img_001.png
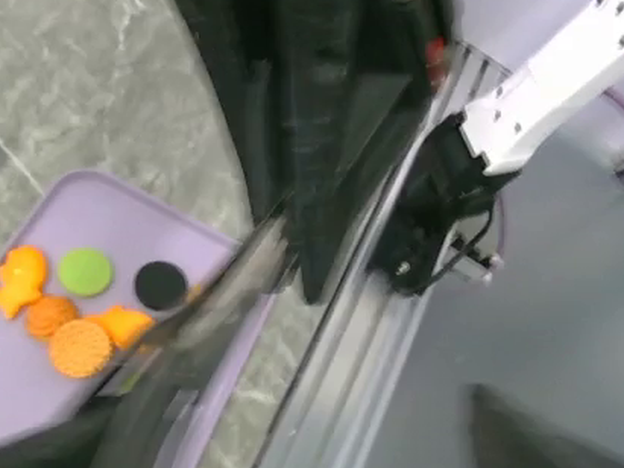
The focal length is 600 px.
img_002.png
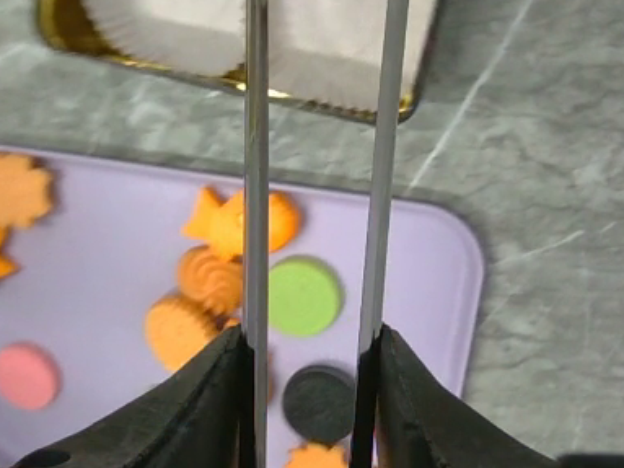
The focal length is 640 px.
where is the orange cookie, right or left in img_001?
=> Left
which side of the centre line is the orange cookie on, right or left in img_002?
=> Left
